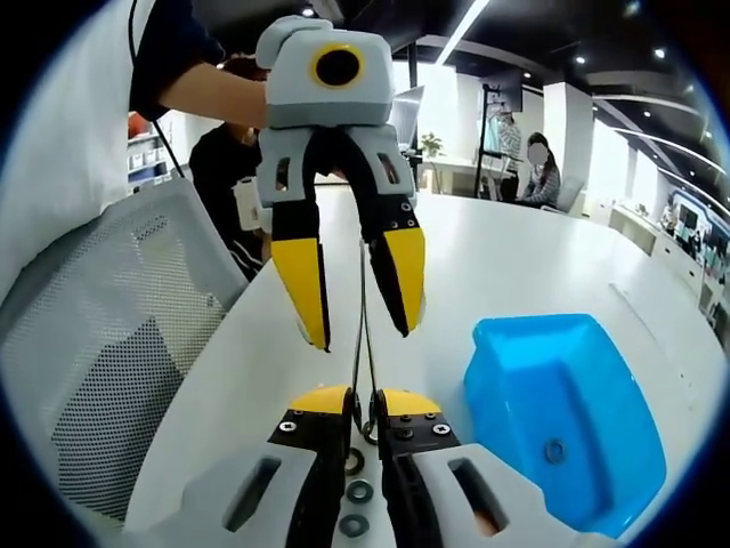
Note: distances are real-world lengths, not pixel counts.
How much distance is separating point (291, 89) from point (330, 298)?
0.632 ft

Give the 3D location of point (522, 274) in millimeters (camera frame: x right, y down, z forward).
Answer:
(216, -7, 283)

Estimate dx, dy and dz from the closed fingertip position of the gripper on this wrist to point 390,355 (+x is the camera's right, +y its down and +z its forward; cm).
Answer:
(1.5, -0.2, 5.7)

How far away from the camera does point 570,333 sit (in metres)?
0.14

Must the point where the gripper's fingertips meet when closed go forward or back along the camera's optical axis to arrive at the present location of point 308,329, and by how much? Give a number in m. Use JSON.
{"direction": "back", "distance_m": 0.032}

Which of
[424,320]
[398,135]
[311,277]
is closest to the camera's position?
[311,277]

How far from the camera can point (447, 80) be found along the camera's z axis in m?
2.82

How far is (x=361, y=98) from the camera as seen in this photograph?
11.1 cm

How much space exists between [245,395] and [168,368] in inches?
3.81

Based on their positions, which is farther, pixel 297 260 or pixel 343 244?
pixel 343 244

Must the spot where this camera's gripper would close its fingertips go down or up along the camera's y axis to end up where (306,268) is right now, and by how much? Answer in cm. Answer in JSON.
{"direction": "up", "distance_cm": 6.6}

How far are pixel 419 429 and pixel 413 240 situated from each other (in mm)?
82

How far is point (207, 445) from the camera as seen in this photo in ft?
0.34

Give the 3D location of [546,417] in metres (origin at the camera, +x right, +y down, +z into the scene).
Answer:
(0.130, 0.099, 0.116)

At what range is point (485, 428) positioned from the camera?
0.11 metres

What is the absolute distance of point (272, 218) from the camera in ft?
0.35

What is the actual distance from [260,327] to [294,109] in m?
0.18

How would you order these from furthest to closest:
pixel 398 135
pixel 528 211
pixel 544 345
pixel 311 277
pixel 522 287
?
pixel 398 135, pixel 528 211, pixel 522 287, pixel 544 345, pixel 311 277

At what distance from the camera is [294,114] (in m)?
0.11

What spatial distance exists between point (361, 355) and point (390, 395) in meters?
0.08

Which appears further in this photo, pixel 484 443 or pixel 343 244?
pixel 343 244

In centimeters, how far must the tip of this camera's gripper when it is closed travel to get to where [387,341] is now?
7.1

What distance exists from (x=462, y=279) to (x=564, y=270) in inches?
8.18

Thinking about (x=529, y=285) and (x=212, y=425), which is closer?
(x=212, y=425)

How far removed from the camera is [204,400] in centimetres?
13.4

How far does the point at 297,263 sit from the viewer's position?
98 mm

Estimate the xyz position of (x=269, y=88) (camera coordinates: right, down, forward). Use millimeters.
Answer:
(-54, -107, 95)
